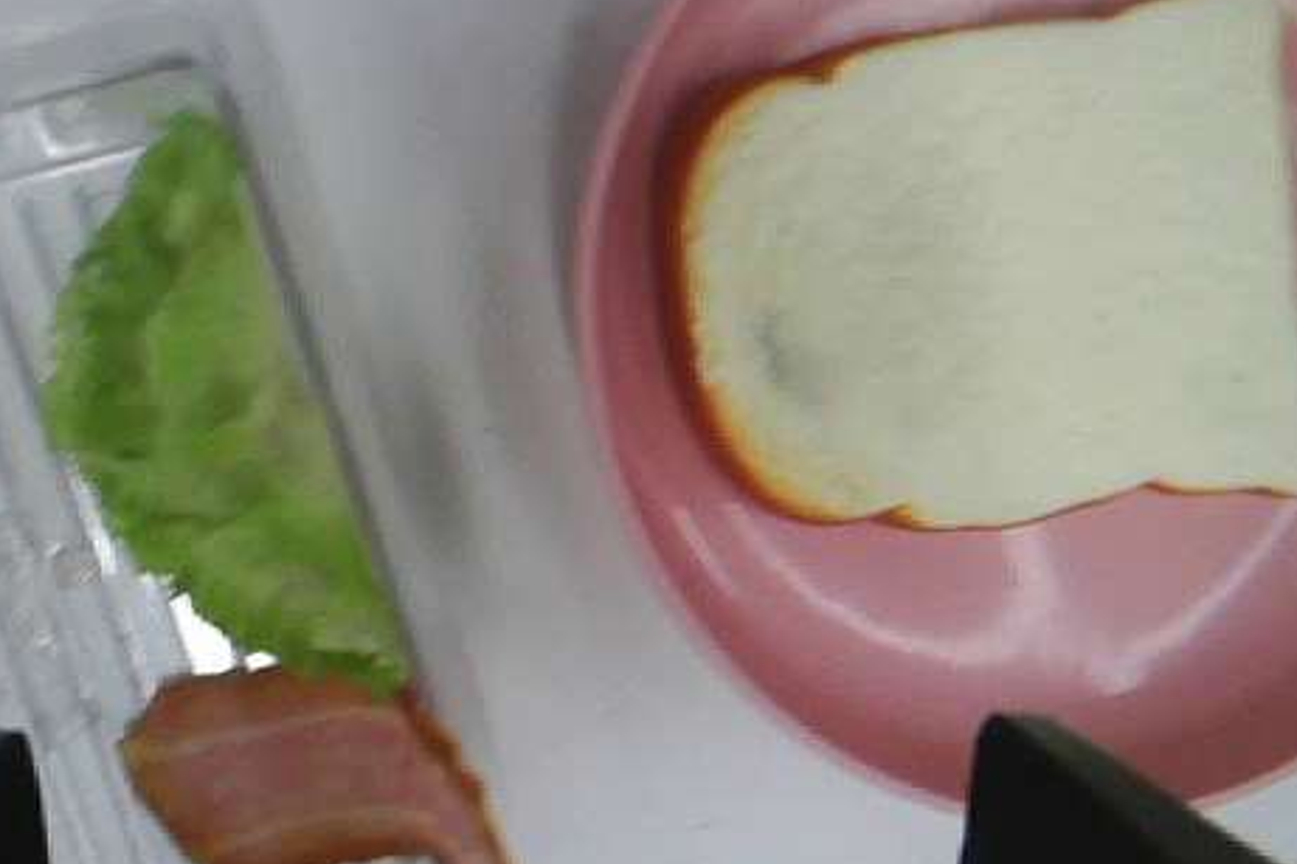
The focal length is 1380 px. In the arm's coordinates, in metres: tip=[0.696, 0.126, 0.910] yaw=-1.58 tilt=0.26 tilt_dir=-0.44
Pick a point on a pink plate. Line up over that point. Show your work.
Pink plate: at (1211, 631)
Spot straight below the gripper: (394, 492)
Error right in the image ≈ 0.183 m
Error up in the image ≈ -0.030 m
Image right, in the arm's axes = (cos(yaw), sin(yaw)) = (cos(-1.58), sin(-1.58)) = (-0.009, -1.000)
Image up, in the arm's axes = (-sin(yaw), cos(yaw)) = (1.000, -0.009)
Move = error right × image right + error up × image up = 0.183 × (-0.009, -1.000) + (-0.030) × (1.000, -0.009) = (-0.032, -0.183) m
New position = tip + move = (0.696, 0.126) + (-0.032, -0.183) = (0.664, -0.057) m
Length of the move = √((-0.032)² + (-0.183)²) = 0.186 m
Lined up before the move (within 0.02 m)? 0.186 ≥ 0.02, so no
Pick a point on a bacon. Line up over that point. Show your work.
Bacon: at (277, 772)
Spot straight below the gripper: (394, 492)
Error right in the image ≈ -0.024 m
Error up in the image ≈ -0.059 m
Image right, in the arm's axes = (cos(yaw), sin(yaw)) = (cos(-1.58), sin(-1.58)) = (-0.009, -1.000)
Image up, in the arm's axes = (-sin(yaw), cos(yaw)) = (1.000, -0.009)
Move = error right × image right + error up × image up = -0.024 × (-0.009, -1.000) + (-0.059) × (1.000, -0.009) = (-0.059, 0.025) m
New position = tip + move = (0.696, 0.126) + (-0.059, 0.025) = (0.637, 0.151) m
Length of the move = √((-0.059)² + 0.025²) = 0.064 m
Lined up before the move (within 0.02 m)? 0.064 ≥ 0.02, so no
